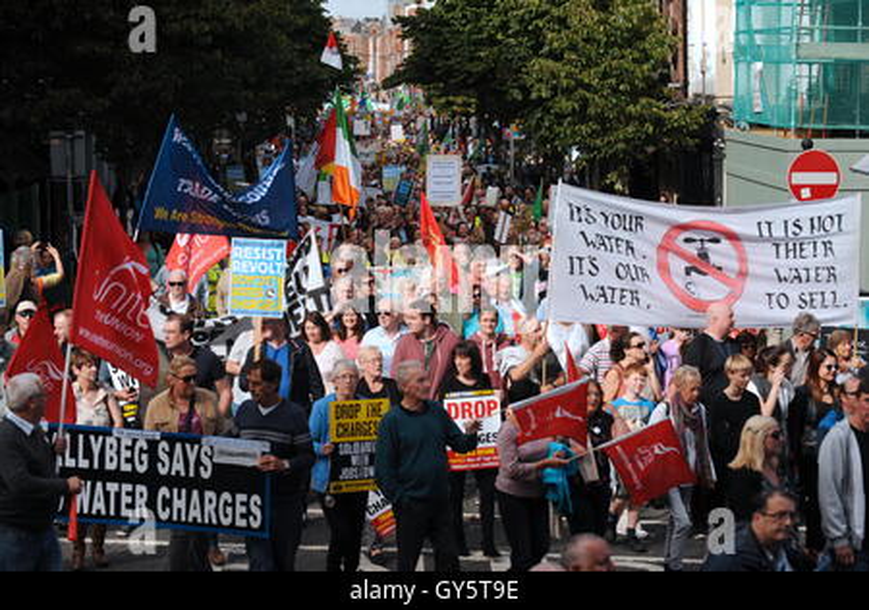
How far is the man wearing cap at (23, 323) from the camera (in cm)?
1484.4
